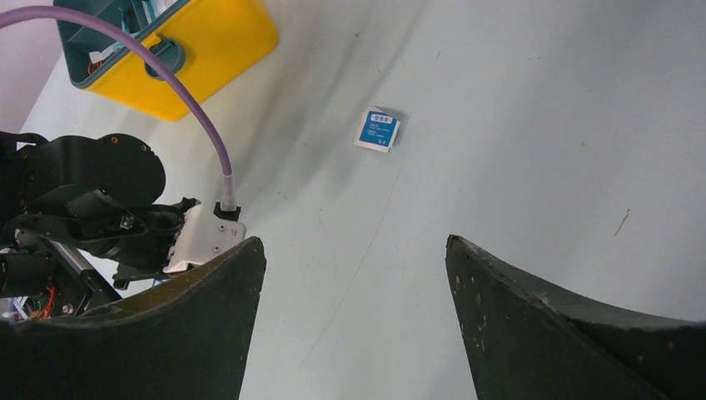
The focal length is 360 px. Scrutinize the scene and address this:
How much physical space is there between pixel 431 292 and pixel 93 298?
47.5 cm

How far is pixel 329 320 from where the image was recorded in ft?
1.26

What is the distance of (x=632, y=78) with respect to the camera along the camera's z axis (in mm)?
321

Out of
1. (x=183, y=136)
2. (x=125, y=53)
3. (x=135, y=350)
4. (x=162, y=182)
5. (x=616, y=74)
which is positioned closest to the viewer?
(x=135, y=350)

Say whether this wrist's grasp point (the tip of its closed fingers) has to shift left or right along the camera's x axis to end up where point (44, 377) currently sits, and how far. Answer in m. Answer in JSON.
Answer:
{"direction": "left", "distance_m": 0.042}

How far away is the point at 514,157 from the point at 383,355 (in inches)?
9.25

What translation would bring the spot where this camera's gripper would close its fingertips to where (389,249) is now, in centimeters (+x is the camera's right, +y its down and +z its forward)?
(3.5, 3.3, 22.5)

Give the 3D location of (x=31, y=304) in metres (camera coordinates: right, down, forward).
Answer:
(-0.503, 0.159, 0.549)

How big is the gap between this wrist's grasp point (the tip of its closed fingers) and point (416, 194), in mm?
234

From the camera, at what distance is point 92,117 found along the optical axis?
576mm

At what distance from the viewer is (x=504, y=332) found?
0.09 m

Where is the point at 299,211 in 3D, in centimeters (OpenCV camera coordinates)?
(-6.6, 1.1, 41.8)

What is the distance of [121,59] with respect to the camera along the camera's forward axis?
1.232 feet

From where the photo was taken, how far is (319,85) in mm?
435

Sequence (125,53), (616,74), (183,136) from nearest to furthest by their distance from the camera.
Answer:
(616,74) < (125,53) < (183,136)

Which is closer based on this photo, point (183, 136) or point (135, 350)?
point (135, 350)

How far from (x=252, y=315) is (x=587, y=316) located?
107 mm

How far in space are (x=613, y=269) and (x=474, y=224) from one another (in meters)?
0.12

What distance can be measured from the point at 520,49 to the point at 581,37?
0.177 ft

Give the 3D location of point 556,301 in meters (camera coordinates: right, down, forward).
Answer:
(0.045, 0.022, 0.080)

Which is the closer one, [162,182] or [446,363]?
[162,182]

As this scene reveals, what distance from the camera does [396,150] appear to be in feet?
1.27

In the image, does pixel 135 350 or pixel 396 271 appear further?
pixel 396 271

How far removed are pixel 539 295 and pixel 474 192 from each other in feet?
0.92

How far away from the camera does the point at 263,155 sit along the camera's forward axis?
17.63 inches

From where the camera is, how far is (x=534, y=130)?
1.127ft

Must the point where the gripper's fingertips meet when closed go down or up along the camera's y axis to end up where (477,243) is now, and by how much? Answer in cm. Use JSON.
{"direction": "down", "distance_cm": 2.4}
